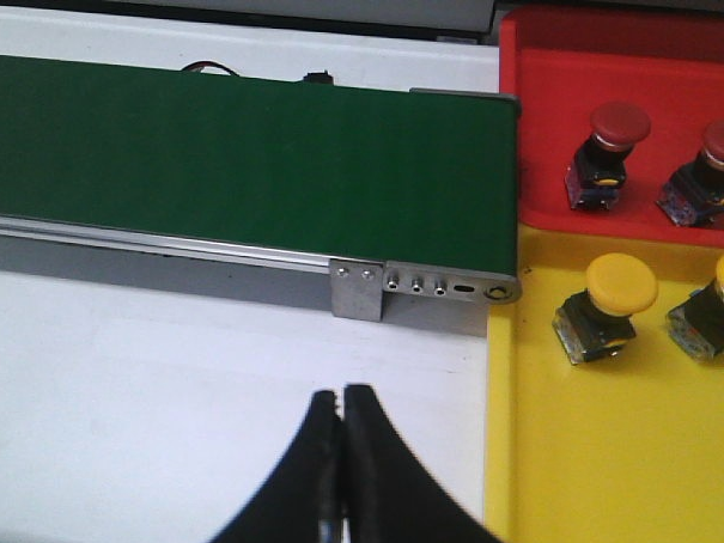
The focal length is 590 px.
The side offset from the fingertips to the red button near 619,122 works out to 179 mm to the right.
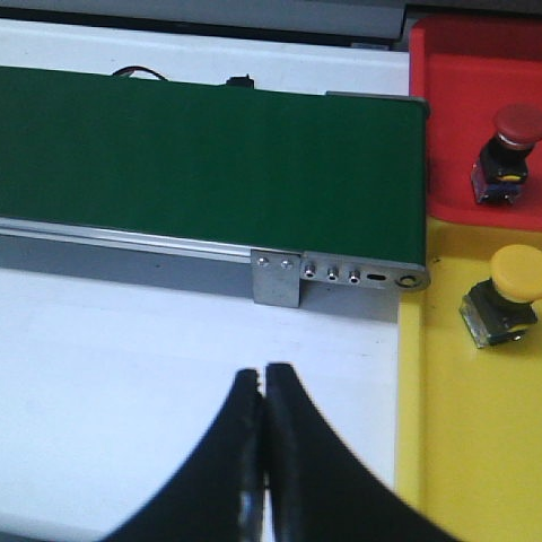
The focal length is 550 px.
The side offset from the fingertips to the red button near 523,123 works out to 180 mm to the right.
